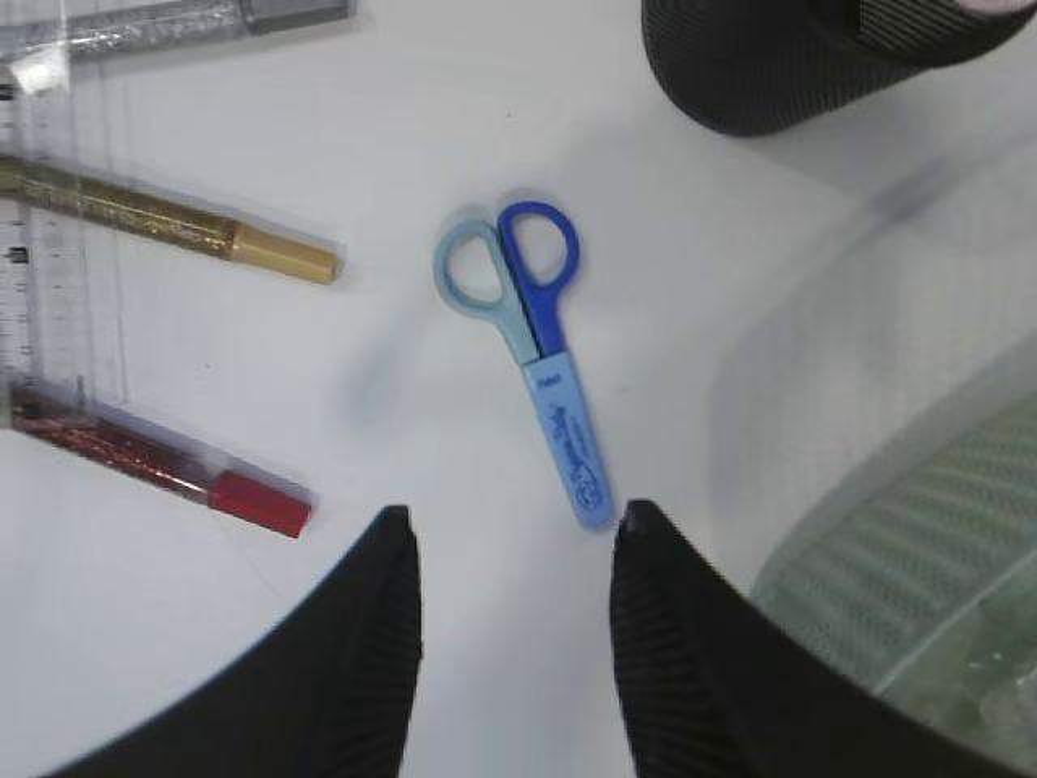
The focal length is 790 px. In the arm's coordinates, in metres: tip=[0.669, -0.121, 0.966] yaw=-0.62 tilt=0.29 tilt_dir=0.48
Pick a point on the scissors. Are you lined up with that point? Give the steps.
Scissors: pixel (524, 315)
Going straight down, the gripper lands at: (443, 349)
Error right in the picture: about 0.029 m
Error up in the picture: about 0.012 m
Picture right, in the arm's axes = (cos(yaw), sin(yaw)) = (cos(-0.62), sin(-0.62)) = (0.814, -0.581)
Picture up, in the arm's axes = (-sin(yaw), cos(yaw)) = (0.581, 0.814)
Move = error right * picture right + error up * picture up = 0.029 * (0.814, -0.581) + 0.012 * (0.581, 0.814) = (0.031, -0.007) m
New position = tip + move = (0.669, -0.121) + (0.031, -0.007) = (0.700, -0.128) m
Length of the move = sqrt(0.031^2 + (-0.007)^2) = 0.032 m
Lined up (within 0.02 m)? 0.032 >= 0.02, so no
